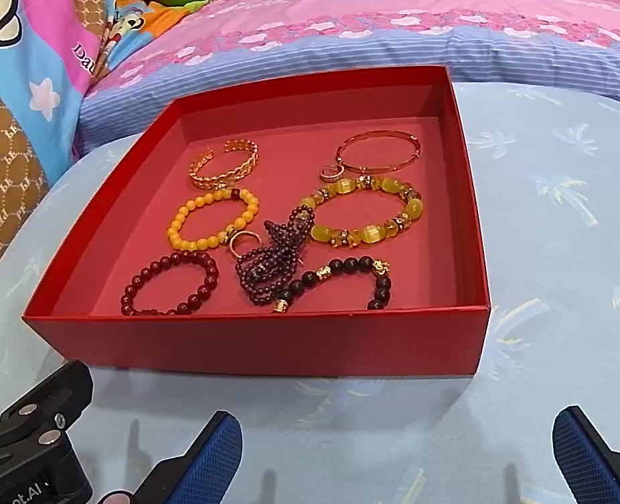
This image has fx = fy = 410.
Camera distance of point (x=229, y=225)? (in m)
0.266 m
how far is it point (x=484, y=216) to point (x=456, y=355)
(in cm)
11.0 cm
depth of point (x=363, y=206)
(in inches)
10.2 in
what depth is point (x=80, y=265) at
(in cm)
24.4 cm
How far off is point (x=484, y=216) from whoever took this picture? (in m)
0.231 m
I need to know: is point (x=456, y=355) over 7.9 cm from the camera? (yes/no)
yes
